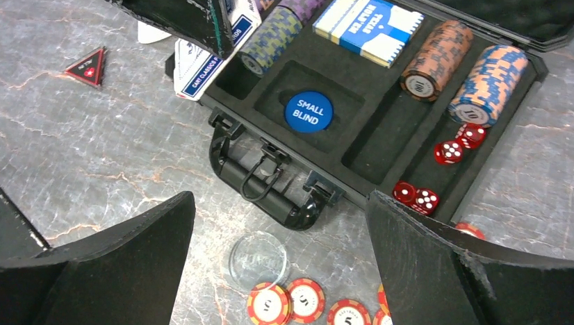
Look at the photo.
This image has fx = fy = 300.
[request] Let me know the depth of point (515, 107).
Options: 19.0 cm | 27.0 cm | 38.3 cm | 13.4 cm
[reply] 27.0 cm
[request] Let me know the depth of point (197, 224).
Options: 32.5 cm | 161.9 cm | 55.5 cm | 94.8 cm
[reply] 32.5 cm
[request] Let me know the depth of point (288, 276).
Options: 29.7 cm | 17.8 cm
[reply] 29.7 cm
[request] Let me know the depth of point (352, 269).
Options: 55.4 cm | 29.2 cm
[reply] 29.2 cm
